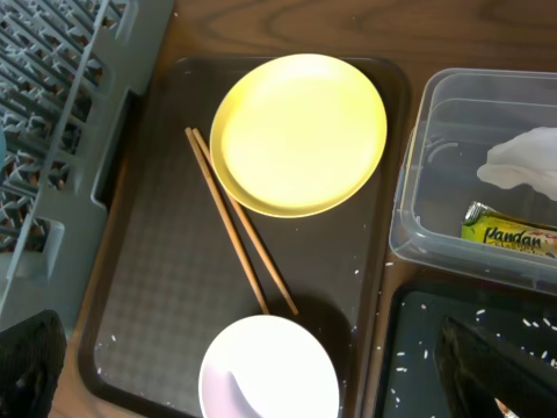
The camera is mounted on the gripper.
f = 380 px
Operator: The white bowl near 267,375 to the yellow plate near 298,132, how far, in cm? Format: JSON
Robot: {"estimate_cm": 25}
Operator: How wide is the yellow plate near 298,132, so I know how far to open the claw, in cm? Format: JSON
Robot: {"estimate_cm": 18}
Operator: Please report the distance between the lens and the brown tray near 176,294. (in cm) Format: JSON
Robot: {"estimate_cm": 41}
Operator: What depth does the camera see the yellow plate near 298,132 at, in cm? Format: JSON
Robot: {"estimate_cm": 41}
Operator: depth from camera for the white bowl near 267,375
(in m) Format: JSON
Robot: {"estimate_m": 0.35}
